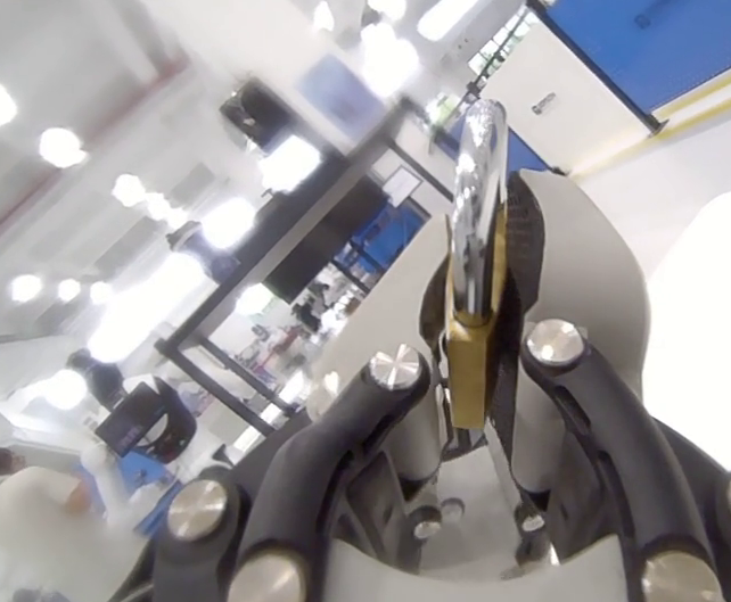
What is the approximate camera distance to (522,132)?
4041 mm

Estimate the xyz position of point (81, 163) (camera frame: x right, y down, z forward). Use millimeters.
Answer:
(-2564, -1270, 5543)

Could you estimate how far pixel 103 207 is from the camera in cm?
621.8

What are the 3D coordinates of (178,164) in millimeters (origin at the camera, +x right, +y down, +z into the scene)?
(-1968, -1465, 6309)

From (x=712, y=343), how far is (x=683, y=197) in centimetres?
215.1

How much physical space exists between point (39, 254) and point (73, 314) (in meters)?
0.974

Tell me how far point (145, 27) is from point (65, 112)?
991 millimetres

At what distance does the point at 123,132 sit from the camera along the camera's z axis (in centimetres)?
557.8

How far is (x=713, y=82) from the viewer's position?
2.479 m

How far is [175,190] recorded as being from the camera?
21.402 feet

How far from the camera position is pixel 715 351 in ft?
1.538

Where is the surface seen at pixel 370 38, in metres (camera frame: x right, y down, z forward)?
(0.025, -2.875, 5.891)

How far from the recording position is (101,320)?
697.3cm

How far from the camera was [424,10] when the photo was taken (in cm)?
593.1

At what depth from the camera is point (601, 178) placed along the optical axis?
3.454m

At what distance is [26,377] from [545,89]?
5703 mm

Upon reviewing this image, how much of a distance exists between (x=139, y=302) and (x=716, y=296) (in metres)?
6.344
